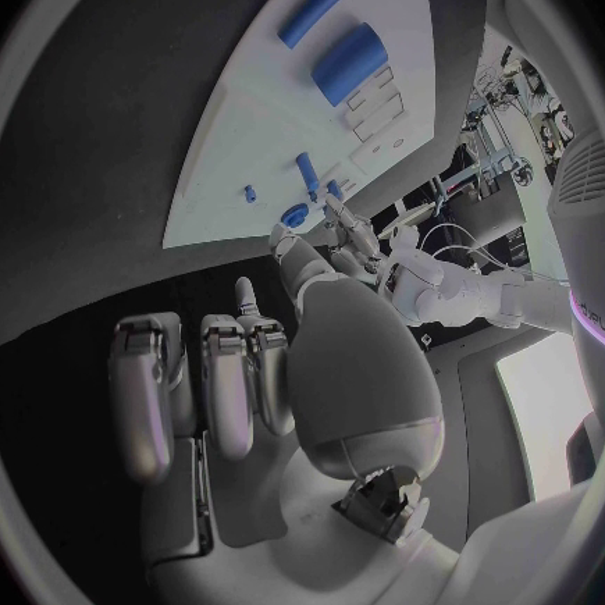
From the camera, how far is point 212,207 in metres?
0.224

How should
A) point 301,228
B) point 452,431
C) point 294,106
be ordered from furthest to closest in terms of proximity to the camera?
1. point 452,431
2. point 301,228
3. point 294,106

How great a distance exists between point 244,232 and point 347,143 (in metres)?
0.222

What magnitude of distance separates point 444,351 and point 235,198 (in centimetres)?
312.2

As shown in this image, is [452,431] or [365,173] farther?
[452,431]

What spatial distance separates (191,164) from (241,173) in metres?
0.056

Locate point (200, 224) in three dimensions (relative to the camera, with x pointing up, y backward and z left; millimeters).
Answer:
(91, -242, 149)

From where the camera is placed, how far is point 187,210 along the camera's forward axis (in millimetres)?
199

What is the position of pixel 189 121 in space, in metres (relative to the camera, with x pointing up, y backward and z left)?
(0.122, -0.112, 0.095)

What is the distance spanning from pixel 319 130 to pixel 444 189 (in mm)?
1359

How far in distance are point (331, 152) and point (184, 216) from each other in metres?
0.214

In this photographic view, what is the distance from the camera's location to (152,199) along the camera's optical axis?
0.155 meters

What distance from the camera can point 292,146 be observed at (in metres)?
0.181

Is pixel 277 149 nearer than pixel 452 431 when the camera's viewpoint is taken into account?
Yes

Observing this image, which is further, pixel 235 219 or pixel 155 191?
pixel 235 219

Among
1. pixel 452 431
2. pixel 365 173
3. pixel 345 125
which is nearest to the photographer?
pixel 345 125

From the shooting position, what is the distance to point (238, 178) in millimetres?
183

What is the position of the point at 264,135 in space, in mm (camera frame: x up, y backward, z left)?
(127, -149, 35)

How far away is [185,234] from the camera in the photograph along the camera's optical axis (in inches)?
9.49

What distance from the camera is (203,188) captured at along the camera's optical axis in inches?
6.52

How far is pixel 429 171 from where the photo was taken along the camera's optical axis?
1.575ft

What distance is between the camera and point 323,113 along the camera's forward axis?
0.161 metres

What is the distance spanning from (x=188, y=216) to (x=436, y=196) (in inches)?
66.10
